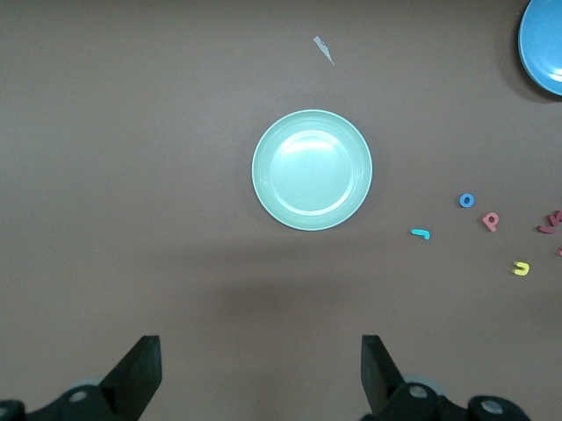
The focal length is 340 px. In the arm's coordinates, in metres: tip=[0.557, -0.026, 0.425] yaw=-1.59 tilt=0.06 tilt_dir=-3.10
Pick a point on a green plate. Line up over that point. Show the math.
Green plate: at (313, 164)
Where the gripper would land: (276, 215)
Error right in the picture: about 0.063 m
Error up in the picture: about 0.082 m
Picture right, in the arm's axes = (cos(yaw), sin(yaw)) = (cos(-1.59), sin(-1.59)) = (-0.019, -1.000)
Picture up, in the arm's axes = (-sin(yaw), cos(yaw)) = (1.000, -0.019)
Move = error right * picture right + error up * picture up = 0.063 * (-0.019, -1.000) + 0.082 * (1.000, -0.019) = (0.081, -0.065) m
Target = tip + move = (0.557, -0.026) + (0.081, -0.065) = (0.638, -0.091) m
Length of the move = sqrt(0.081^2 + (-0.065)^2) = 0.104 m
Lined up to begin with (within 0.02 m)? 0.104 >= 0.02, so no
